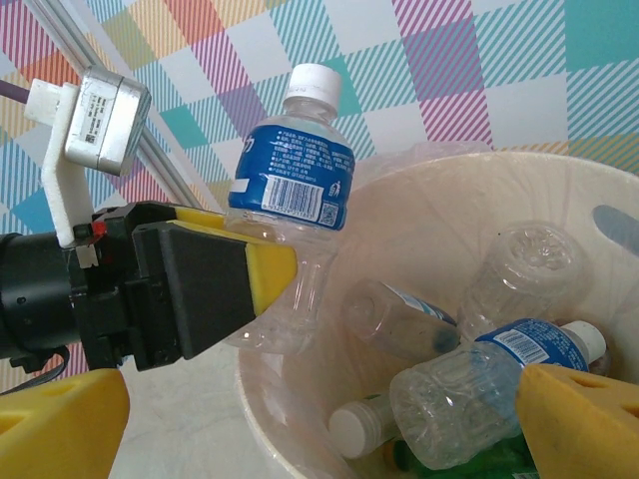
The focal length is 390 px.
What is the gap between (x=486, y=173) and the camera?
12.23 inches

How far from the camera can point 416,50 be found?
0.499 m

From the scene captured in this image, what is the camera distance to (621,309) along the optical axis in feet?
0.895

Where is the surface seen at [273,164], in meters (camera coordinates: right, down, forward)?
(-0.021, -0.039, 0.200)

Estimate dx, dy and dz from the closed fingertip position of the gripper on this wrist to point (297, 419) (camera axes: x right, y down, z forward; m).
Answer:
(-0.013, 0.079, 0.157)

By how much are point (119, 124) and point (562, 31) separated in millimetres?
468

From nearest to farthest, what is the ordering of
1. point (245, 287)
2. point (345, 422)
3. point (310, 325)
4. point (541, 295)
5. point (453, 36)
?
point (245, 287)
point (310, 325)
point (541, 295)
point (345, 422)
point (453, 36)

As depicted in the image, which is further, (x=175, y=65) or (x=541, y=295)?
(x=175, y=65)

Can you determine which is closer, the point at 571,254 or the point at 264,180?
the point at 264,180

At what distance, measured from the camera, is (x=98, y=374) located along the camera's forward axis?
0.085m

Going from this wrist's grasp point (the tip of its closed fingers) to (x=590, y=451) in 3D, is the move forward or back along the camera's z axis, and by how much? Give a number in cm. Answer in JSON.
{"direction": "back", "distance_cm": 2.3}

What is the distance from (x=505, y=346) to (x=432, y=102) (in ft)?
1.253

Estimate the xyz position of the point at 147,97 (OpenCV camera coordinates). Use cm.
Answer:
(-7.6, -6.5, 17.6)

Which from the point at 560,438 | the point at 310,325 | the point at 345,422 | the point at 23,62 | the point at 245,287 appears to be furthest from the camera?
the point at 23,62

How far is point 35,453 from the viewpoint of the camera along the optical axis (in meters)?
0.065

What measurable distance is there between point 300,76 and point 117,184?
2.401ft

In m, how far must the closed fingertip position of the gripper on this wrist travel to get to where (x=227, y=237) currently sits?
0.097

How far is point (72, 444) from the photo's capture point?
74mm

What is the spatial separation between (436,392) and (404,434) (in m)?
0.046

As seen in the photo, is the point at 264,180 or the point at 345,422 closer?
the point at 264,180

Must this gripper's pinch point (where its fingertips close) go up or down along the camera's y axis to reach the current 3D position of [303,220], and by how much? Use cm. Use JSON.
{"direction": "up", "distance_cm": 4.6}

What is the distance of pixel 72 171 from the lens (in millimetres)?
169

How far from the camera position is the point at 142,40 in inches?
27.03

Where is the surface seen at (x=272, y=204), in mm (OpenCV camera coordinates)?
(-22, -19, 200)

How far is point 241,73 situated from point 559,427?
2.191 feet

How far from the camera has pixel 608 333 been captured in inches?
11.67

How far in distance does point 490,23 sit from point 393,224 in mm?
279
